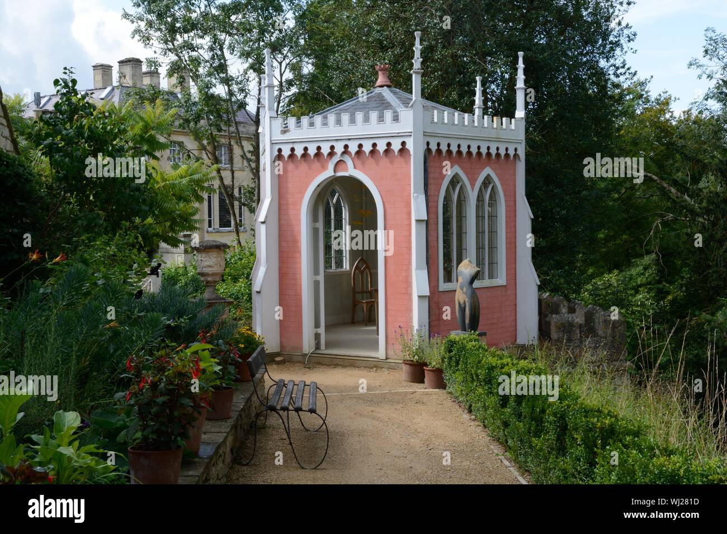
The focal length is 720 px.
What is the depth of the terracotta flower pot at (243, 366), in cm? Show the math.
Edges: (243, 354), (243, 382)
True size ≈ 35.4 cm
Size in pixels = 382 − 354 = 28 px
Distance from the camera = focal length × true size ÷ size in pixels = 720 × 35.4 ÷ 28 = 910.3 cm
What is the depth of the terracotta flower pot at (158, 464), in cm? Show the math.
Edges: (129, 466), (181, 466)
True size ≈ 35.8 cm
Size in pixels = 181 − 129 = 52 px
Distance from the camera = focal length × true size ÷ size in pixels = 720 × 35.8 ÷ 52 = 495.7 cm
